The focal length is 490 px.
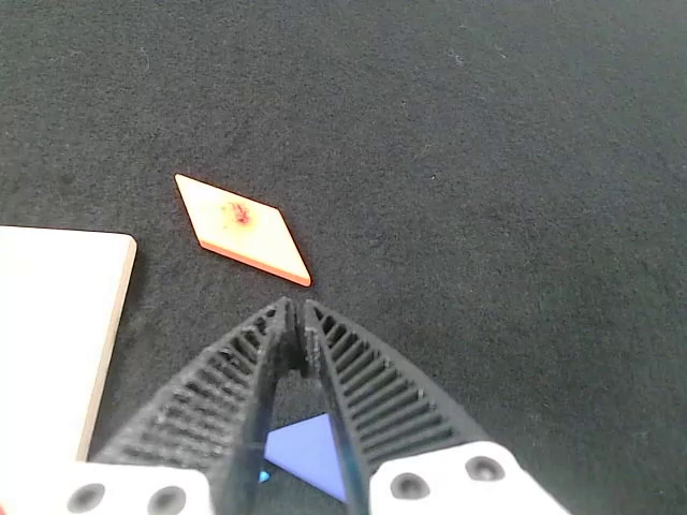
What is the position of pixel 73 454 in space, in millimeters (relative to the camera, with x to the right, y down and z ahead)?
(-86, 67, 160)

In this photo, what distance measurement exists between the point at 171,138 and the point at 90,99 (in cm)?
4.7

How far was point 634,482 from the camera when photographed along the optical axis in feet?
0.565

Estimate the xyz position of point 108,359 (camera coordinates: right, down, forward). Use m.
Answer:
(-0.083, 0.040, 0.179)

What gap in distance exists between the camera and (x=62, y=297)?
186mm

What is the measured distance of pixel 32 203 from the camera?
20.8 cm

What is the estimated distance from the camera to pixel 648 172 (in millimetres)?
243

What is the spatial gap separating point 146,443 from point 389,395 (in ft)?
0.150

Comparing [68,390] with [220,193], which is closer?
[68,390]

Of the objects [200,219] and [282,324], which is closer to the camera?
[282,324]

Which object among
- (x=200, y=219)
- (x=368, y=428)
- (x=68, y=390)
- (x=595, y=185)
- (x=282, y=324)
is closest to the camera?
(x=368, y=428)

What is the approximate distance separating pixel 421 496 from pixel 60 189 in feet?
0.659

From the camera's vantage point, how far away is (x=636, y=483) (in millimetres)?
172

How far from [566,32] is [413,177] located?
152mm

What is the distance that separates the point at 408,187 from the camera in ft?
0.746

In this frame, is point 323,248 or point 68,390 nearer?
point 68,390

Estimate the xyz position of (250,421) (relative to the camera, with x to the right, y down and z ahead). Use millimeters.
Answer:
(-16, 32, 92)

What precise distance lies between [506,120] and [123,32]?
208 mm

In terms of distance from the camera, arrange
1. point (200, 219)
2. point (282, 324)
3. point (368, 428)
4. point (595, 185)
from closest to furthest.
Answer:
1. point (368, 428)
2. point (282, 324)
3. point (200, 219)
4. point (595, 185)

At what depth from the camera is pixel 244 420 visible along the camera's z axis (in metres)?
0.091

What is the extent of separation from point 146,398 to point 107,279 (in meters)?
0.049

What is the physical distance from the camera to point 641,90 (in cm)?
27.2

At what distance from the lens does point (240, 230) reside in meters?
0.200
